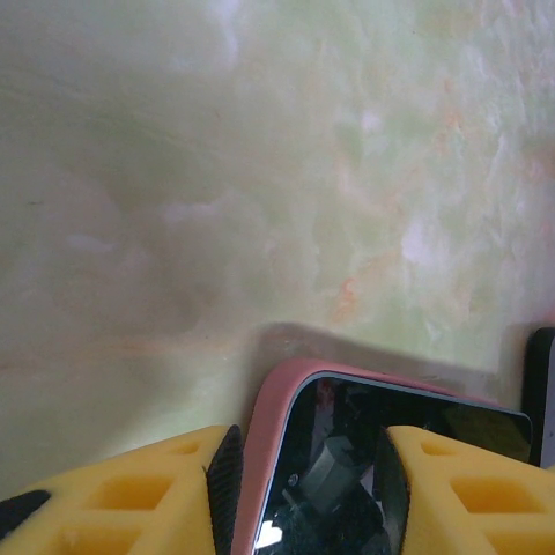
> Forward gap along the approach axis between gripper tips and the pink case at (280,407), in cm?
1.3 centimetres
